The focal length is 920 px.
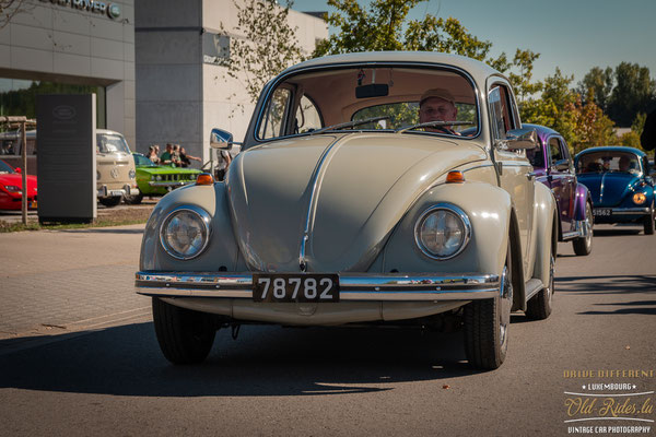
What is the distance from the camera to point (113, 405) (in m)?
4.61

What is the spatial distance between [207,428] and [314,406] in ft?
2.05

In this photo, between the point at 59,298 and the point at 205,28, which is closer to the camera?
the point at 59,298

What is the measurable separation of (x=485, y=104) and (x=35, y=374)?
3424 millimetres

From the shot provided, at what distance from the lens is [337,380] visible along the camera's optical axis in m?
5.16

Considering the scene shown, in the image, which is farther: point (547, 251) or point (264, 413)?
point (547, 251)

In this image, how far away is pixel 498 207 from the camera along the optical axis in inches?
201

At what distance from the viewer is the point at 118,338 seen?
667cm

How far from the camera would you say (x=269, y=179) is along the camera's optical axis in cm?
534

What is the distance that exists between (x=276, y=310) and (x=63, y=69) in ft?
108

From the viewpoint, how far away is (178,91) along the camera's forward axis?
4731cm

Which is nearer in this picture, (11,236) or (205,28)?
(11,236)

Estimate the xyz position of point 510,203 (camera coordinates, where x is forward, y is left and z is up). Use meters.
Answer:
(5.36, -1.06, 0.09)

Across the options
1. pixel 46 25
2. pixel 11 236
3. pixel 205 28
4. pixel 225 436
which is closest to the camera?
pixel 225 436

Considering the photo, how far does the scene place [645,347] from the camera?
625 centimetres

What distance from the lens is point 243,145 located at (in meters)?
6.57

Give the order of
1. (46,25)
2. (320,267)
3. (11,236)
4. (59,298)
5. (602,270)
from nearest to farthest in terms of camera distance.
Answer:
(320,267) < (59,298) < (602,270) < (11,236) < (46,25)

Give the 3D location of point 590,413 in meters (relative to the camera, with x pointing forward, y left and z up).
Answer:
(4.48, -1.27, -0.95)

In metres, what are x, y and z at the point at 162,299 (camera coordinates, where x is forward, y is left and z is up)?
(5.37, 0.96, -0.47)

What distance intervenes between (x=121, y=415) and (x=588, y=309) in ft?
16.7

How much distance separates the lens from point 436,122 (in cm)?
641

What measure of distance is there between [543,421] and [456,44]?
21778mm

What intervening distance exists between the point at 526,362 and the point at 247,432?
227 cm
